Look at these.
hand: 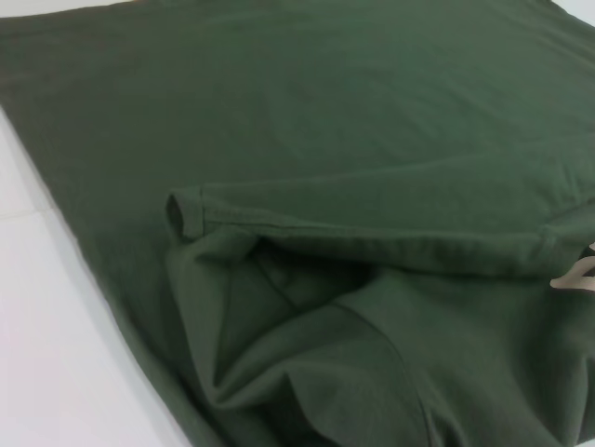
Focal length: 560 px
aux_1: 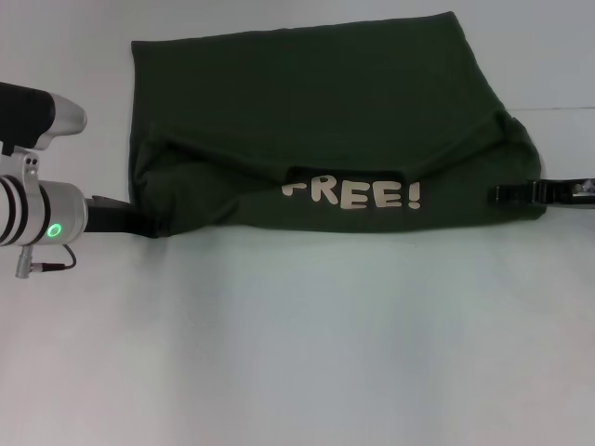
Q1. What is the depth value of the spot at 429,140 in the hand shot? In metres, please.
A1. 0.360 m.

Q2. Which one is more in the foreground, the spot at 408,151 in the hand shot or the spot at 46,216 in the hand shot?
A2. The spot at 46,216 in the hand shot.

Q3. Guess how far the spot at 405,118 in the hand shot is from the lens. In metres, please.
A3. 0.373 m.

